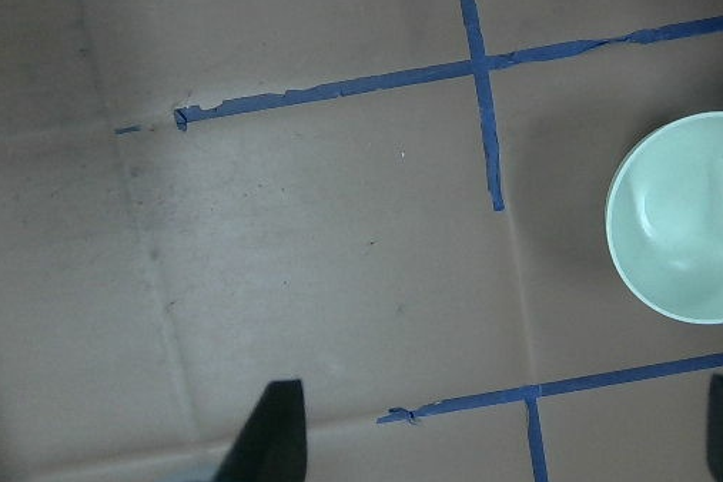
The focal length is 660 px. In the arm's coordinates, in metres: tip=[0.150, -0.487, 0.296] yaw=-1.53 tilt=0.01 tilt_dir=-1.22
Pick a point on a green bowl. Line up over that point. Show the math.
Green bowl: pixel (715, 197)
Spot straight below the gripper: (466, 199)
Error right in the picture ≈ 0.172 m
Error up in the picture ≈ -0.002 m
Picture right, in the arm's axes = (cos(yaw), sin(yaw)) = (cos(-1.53), sin(-1.53)) = (0.041, -0.999)
Picture up, in the arm's axes = (-sin(yaw), cos(yaw)) = (0.999, 0.041)
Move = error right × picture right + error up × picture up = 0.172 × (0.041, -0.999) + (-0.002) × (0.999, 0.041) = (0.005, -0.172) m
New position = tip + move = (0.150, -0.487) + (0.005, -0.172) = (0.155, -0.659) m
Length of the move = √(0.005² + (-0.172)²) = 0.172 m
Lined up already (within 0.02 m)? 0.172 ≥ 0.02, so no
